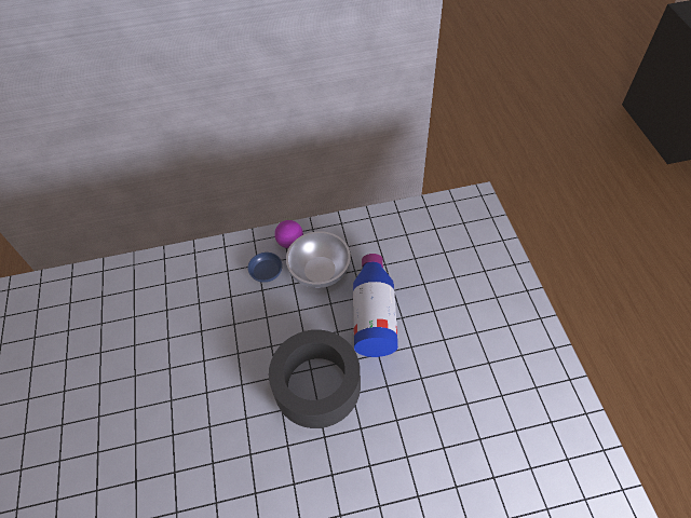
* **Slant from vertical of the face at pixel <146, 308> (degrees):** 90
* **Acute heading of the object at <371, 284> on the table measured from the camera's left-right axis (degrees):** 89
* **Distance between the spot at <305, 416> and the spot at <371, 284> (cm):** 19
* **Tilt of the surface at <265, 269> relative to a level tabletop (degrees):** 0
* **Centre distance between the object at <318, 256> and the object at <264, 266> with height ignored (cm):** 8
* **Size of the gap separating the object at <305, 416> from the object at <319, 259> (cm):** 8
